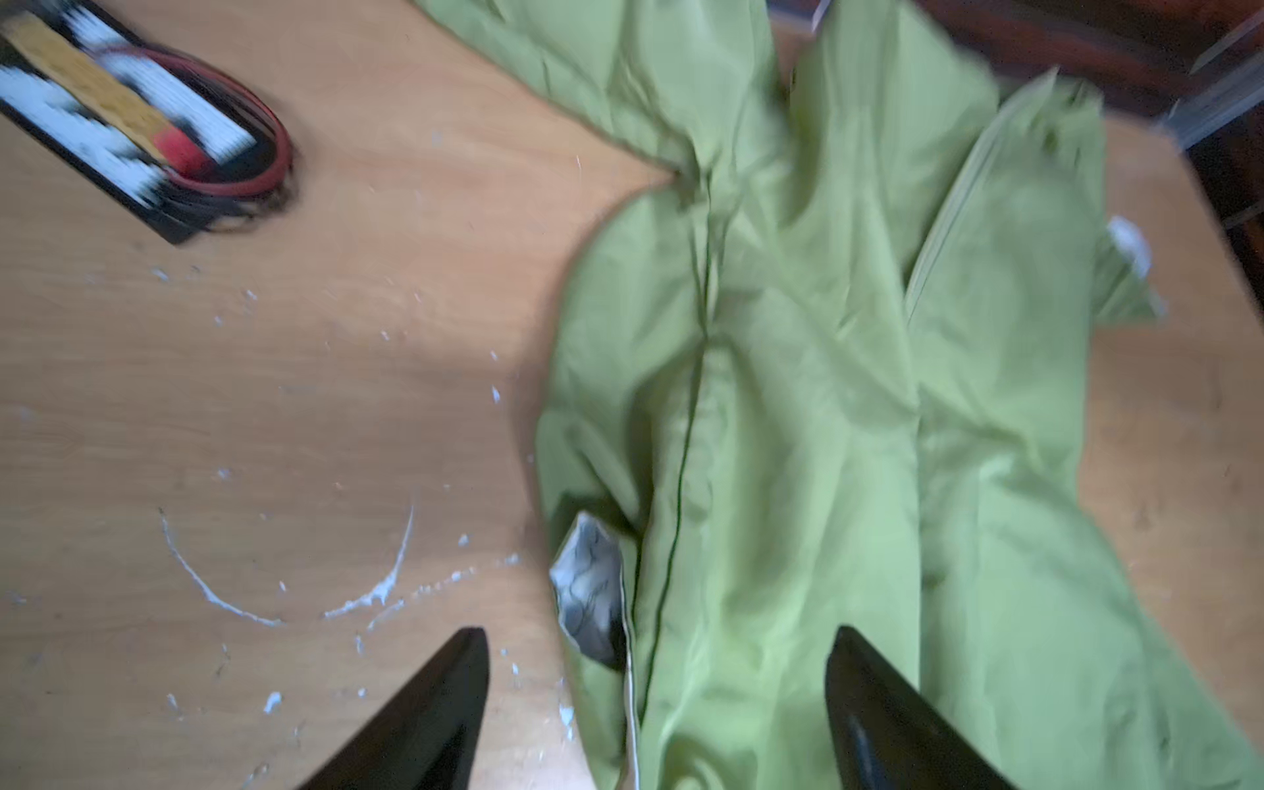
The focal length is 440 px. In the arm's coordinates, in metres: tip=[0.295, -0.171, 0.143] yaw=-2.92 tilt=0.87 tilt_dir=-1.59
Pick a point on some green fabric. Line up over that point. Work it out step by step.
Green fabric: at (814, 418)
Spot straight below the gripper: (582, 625)
Error right in the image ≈ 0.098 m
Error up in the image ≈ 0.080 m
Image right, in the arm's axes = (cos(yaw), sin(yaw)) = (cos(-2.92), sin(-2.92)) = (-0.976, -0.220)
Image up, in the arm's axes = (-sin(yaw), cos(yaw)) = (0.220, -0.976)
Move = error right × image right + error up × image up = 0.098 × (-0.976, -0.220) + 0.080 × (0.220, -0.976) = (-0.078, -0.100) m
Target = tip + move = (0.295, -0.171) + (-0.078, -0.100) = (0.217, -0.271) m
Distance to move = √((-0.078)² + (-0.100)²) = 0.127 m
Lined up before moving (within 0.02 m)? 0.127 ≥ 0.02, so no
